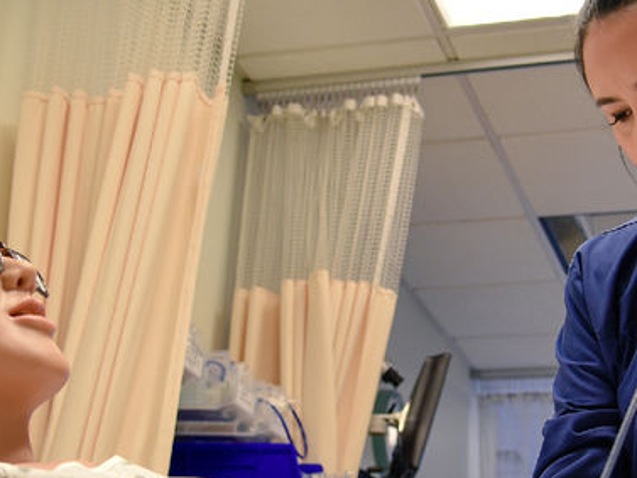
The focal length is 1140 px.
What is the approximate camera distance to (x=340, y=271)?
3592mm

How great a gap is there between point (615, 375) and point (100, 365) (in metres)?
1.25

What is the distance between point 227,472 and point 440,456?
12.6 feet

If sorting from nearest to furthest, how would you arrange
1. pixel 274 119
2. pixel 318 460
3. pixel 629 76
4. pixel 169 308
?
pixel 629 76
pixel 169 308
pixel 318 460
pixel 274 119

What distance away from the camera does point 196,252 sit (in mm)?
2585

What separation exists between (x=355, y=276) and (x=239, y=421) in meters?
0.83

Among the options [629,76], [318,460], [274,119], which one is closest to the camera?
[629,76]

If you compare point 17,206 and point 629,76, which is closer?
point 629,76

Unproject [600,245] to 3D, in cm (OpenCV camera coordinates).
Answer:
(39, 1, 157)

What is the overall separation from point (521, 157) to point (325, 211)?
1058 millimetres

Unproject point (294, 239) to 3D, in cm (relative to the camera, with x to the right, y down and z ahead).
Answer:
(-8, 0, 370)

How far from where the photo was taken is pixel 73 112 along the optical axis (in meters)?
2.68

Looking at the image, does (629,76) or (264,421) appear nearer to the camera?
(629,76)

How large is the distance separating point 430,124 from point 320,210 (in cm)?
72

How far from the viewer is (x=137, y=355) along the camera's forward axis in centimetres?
248

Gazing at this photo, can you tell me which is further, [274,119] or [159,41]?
[274,119]

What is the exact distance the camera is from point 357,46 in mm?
3807

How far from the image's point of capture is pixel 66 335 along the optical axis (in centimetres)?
248

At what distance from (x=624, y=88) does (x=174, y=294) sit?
1.34 metres

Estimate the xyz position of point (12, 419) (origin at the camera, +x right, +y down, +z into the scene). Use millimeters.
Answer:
(-337, 201, 1282)

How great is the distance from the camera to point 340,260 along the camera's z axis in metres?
3.60

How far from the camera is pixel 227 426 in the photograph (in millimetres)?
2888

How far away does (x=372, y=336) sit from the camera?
3546 millimetres
